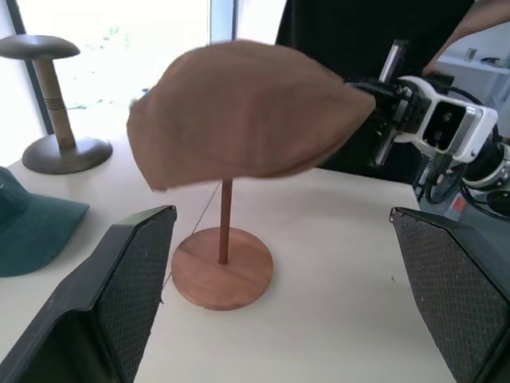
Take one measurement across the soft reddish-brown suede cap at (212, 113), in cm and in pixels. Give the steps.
Physical span ≈ 20.5 cm
Edges: (127, 123), (370, 96)
Apparent span = √((370 - 127)² + (123 - 96)²) = 244 px
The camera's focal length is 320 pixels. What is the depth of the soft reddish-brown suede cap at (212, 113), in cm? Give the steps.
Depth = focal length · physical span / apparent span = 320 · 20.5 / 244 = 26.9 cm
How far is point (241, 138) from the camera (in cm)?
24.6
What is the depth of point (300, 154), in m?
0.249
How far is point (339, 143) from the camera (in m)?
0.253
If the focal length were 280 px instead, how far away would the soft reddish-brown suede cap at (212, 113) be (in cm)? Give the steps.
Depth = focal length · physical span / apparent span = 280 · 20.5 / 244 = 23.5 cm
